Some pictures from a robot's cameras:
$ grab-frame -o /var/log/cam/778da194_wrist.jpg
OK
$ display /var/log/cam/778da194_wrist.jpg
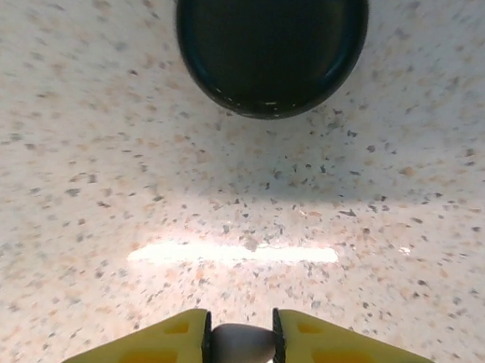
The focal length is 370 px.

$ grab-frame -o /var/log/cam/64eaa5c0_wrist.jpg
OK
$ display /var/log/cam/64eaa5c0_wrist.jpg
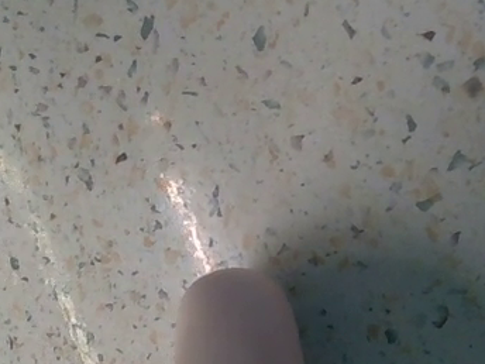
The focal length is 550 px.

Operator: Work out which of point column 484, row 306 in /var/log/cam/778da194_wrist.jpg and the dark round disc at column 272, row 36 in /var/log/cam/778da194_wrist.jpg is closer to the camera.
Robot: The dark round disc at column 272, row 36 in /var/log/cam/778da194_wrist.jpg.
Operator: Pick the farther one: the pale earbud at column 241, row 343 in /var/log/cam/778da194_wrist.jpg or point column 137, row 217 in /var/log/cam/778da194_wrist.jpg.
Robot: Point column 137, row 217 in /var/log/cam/778da194_wrist.jpg.
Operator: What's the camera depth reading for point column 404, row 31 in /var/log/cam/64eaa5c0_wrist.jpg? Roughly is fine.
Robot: Approx. 10 cm.
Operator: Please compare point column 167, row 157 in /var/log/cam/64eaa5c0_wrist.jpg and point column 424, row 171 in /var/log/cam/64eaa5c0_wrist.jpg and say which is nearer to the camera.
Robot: Point column 424, row 171 in /var/log/cam/64eaa5c0_wrist.jpg.
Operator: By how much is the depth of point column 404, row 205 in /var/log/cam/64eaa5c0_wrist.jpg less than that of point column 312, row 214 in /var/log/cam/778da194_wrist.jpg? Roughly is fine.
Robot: 2 cm.
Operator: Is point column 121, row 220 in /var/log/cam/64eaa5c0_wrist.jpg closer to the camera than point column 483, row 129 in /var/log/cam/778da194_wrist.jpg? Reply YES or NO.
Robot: NO.
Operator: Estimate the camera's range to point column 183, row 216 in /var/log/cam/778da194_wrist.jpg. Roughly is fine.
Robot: Approx. 13 cm.
